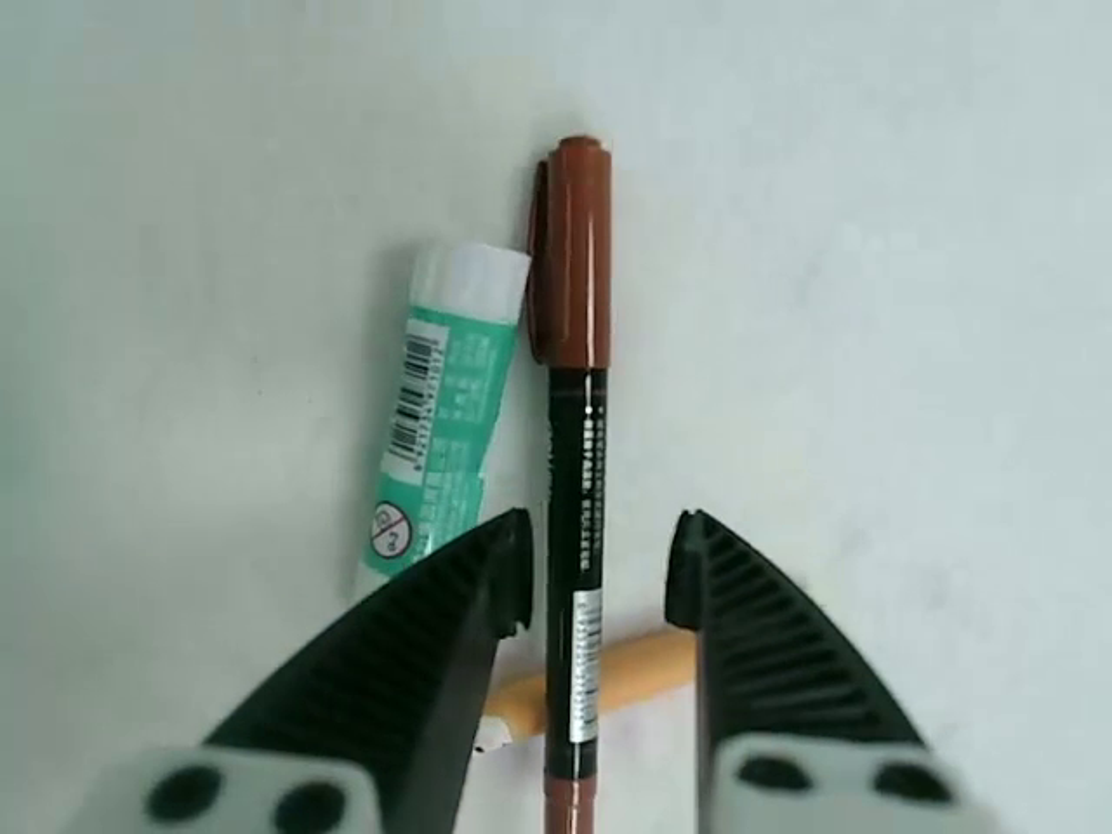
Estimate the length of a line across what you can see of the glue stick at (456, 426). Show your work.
Real size ~ 1.9 cm
Edge pixels: (391, 415), (494, 433)
Size in the image = sqrt((494 - 391)**2 + (433 - 415)**2) = 105 px
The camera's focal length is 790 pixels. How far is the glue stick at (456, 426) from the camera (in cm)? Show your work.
Depth = focal length * real size / size in the image = 790 * 1.9 / 105 = 14.3 cm
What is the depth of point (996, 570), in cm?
17.7
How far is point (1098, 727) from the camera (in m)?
0.18
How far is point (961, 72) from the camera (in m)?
0.15
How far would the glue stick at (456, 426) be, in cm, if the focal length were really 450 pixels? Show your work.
Depth = focal length * real size / size in the image = 450 * 1.9 / 105 = 8.1 cm
